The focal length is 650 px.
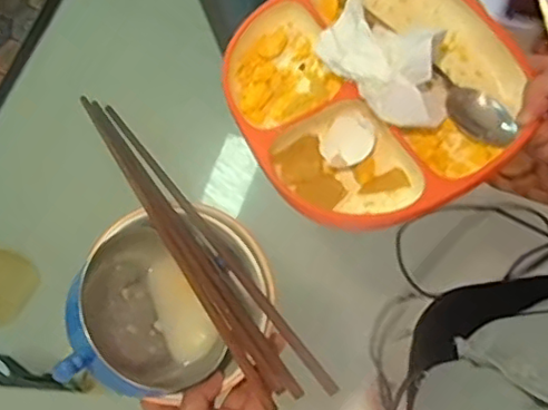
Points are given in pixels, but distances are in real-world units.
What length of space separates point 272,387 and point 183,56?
4.809 feet

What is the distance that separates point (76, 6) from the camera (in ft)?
5.455

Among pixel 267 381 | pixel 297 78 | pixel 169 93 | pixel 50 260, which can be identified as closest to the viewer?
pixel 267 381

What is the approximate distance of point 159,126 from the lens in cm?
177.8

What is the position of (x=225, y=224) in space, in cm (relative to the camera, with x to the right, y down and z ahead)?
(-3.5, 1.4, 44.9)

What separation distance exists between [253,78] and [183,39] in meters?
1.273

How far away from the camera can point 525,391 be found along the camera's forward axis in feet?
1.127

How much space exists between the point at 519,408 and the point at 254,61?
13.19 inches

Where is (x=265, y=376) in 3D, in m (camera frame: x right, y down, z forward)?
(-0.007, 0.112, 0.425)

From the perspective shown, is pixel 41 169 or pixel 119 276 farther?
pixel 41 169

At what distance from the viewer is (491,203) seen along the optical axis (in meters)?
0.937

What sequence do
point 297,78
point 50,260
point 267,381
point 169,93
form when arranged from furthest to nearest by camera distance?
point 169,93
point 50,260
point 297,78
point 267,381

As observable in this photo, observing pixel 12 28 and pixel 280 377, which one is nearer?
pixel 280 377

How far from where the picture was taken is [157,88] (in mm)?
1774

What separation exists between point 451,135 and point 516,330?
0.508ft

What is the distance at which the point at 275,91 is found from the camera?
21.38 inches

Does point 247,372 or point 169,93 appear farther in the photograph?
point 169,93

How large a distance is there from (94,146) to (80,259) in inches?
12.41

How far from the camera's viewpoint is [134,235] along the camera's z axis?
44.4 centimetres

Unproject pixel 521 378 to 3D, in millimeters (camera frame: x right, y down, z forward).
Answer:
(123, 89, 358)

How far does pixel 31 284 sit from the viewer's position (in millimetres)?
1603

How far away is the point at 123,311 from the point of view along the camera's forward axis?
17.58 inches

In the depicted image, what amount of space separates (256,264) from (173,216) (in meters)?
0.066
